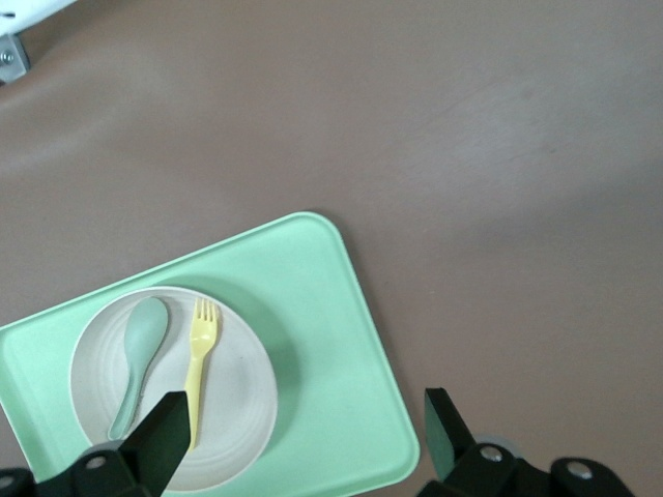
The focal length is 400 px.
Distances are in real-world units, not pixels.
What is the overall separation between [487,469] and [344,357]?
10.88 inches

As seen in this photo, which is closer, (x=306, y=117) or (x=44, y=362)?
(x=306, y=117)

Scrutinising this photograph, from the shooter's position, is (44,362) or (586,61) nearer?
(586,61)

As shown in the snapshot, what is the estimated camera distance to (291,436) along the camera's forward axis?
1.252 feet

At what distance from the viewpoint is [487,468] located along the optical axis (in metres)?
0.098

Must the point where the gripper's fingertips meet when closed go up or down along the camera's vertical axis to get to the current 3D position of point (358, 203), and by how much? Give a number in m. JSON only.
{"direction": "up", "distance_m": 0.101}

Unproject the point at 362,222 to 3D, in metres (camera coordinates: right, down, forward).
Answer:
(0.025, -0.025, 0.356)

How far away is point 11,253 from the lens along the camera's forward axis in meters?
0.391

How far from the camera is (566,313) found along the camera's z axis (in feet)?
1.141

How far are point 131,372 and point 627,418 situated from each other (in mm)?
452

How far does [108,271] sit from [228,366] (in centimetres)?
14.8

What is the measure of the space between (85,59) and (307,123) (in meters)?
0.214

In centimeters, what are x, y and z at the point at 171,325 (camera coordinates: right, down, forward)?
(-15.3, 7.1, 37.7)

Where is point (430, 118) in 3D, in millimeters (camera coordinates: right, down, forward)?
(82, -112, 341)

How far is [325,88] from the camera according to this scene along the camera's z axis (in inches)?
13.65

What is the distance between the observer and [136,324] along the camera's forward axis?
0.361m

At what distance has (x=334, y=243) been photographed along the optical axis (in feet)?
1.172

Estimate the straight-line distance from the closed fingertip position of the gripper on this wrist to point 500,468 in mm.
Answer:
84

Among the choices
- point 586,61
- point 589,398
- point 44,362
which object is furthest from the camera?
point 44,362

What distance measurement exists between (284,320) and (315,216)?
101 millimetres

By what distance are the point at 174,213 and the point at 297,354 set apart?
0.571 ft

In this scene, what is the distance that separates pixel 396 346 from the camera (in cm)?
36.6

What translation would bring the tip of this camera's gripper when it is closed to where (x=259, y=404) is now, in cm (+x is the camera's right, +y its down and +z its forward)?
(-6.0, 8.7, 21.5)

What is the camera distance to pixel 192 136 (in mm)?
362

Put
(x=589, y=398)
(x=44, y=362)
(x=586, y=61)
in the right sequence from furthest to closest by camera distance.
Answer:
(x=44, y=362), (x=589, y=398), (x=586, y=61)

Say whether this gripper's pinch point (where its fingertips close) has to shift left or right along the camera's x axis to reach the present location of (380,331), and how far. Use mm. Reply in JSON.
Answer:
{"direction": "right", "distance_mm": 53}

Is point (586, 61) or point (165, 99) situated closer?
point (586, 61)
